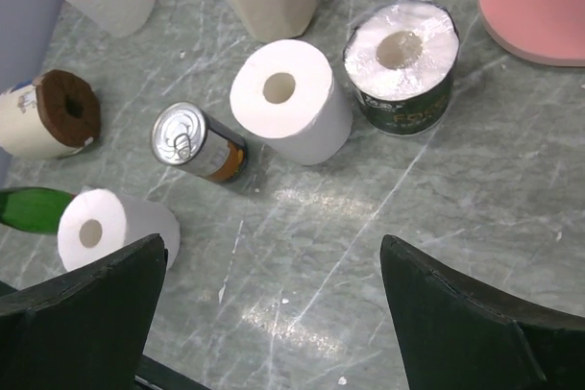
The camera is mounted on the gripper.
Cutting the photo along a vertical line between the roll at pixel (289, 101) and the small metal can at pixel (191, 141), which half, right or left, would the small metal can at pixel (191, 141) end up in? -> left
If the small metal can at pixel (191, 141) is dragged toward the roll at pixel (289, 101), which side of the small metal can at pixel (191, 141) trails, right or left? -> left
